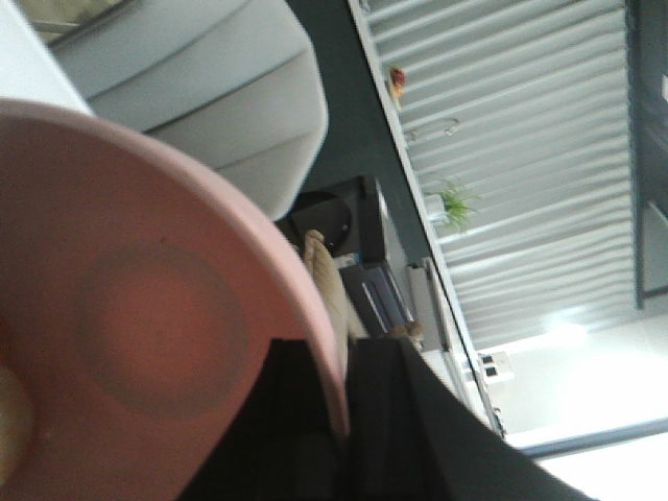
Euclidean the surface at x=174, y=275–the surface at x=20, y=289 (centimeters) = 4.6
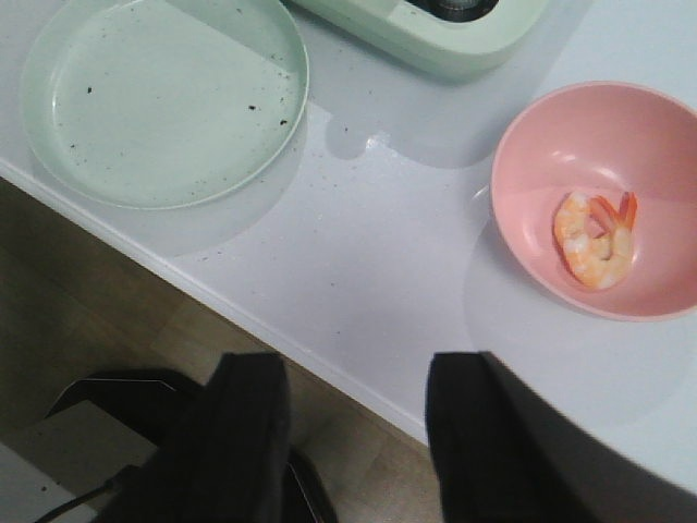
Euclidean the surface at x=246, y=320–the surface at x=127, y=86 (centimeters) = 18.3
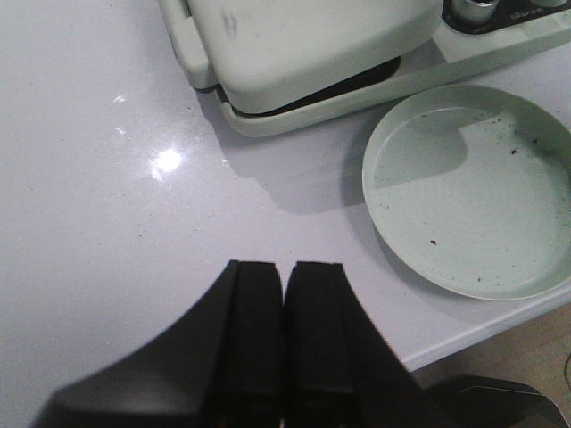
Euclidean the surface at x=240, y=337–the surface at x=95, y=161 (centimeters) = 34.0
